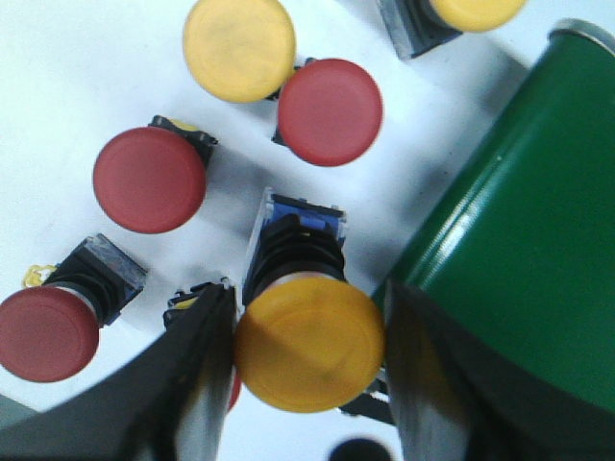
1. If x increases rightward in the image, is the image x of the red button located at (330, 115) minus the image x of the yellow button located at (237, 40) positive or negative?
positive
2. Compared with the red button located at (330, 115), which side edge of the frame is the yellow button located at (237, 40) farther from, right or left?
right
